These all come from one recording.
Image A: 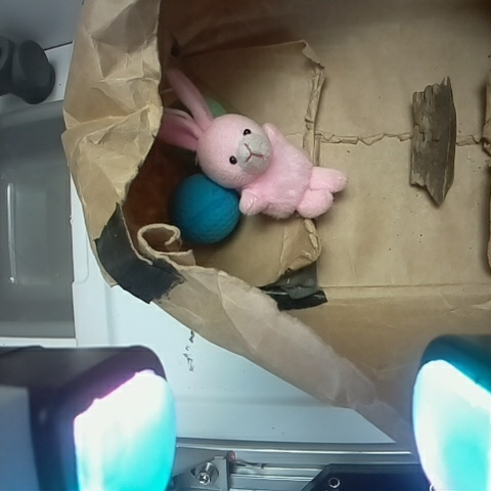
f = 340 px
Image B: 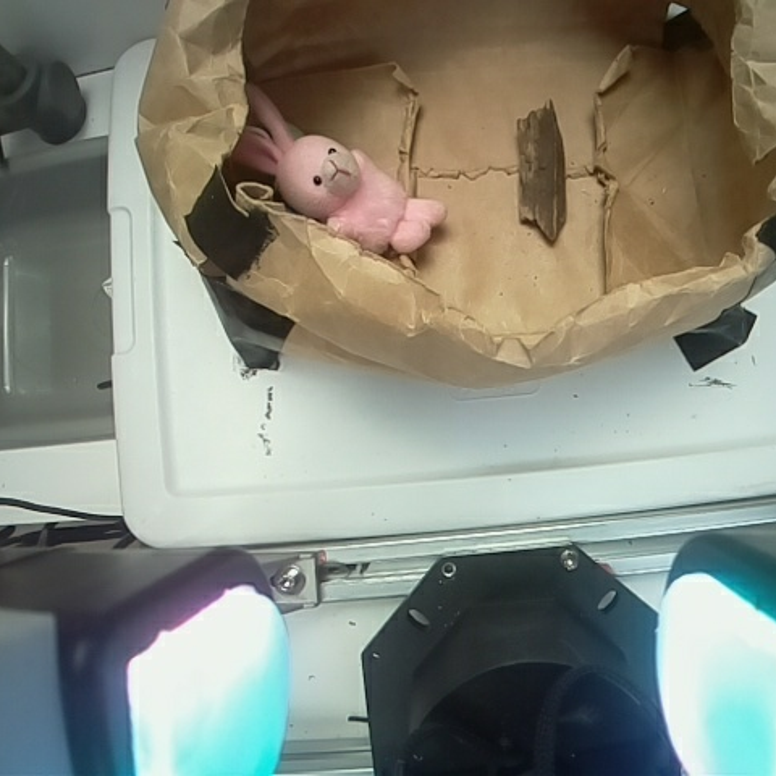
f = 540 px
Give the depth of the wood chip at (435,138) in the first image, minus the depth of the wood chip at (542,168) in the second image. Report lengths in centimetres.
-8.7

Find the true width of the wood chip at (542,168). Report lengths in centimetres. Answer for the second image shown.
2.5

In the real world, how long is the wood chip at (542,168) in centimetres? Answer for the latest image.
6.6

